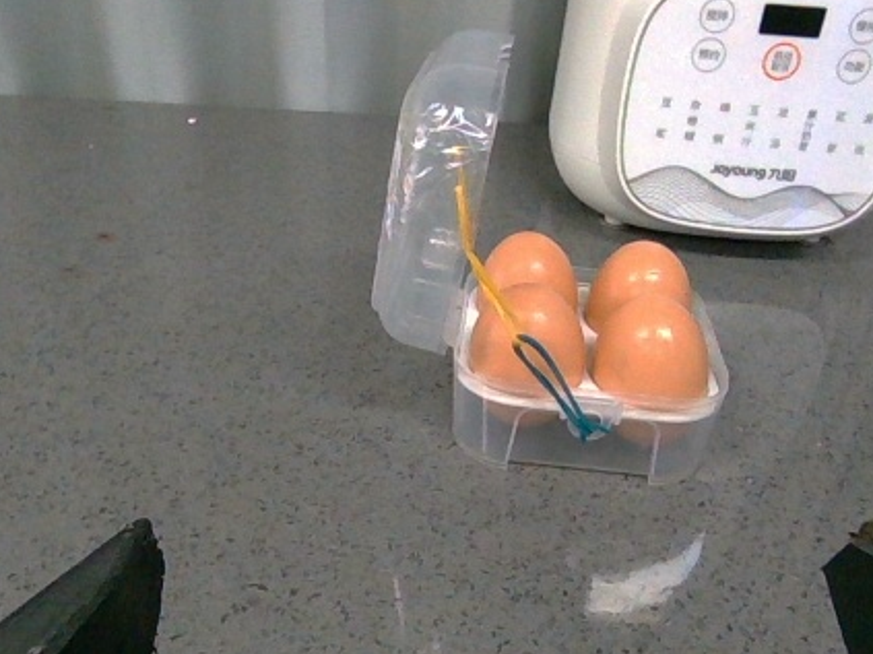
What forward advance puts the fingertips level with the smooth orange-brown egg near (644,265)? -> 23.1 centimeters
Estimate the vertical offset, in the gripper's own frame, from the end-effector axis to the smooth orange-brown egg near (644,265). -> down: 5.6 centimeters
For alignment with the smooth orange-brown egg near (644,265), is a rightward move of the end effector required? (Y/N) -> Y
